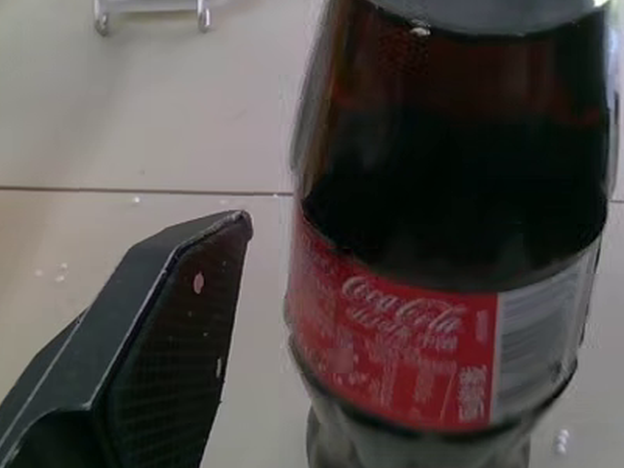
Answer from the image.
Query: Could you estimate how far the lone bottle at (x=450, y=277) is from the camera?
Options: 24.2 cm | 5.3 cm | 14.6 cm | 8.8 cm
Result: 8.8 cm
Query: Could you estimate how far the spot at pixel (x=515, y=331) is from the camera?
Options: 14.7 cm | 6.0 cm | 22.9 cm | 9.4 cm
Result: 9.4 cm
Query: Could you estimate how far the spot at pixel (x=101, y=193) is from the camera?
Options: 82.1 cm | 47.4 cm | 141.9 cm | 27.4 cm
Result: 27.4 cm
Query: Could you estimate how far the spot at pixel (x=382, y=223) is from the camera?
Options: 17.1 cm | 33.5 cm | 8.7 cm
Result: 8.7 cm
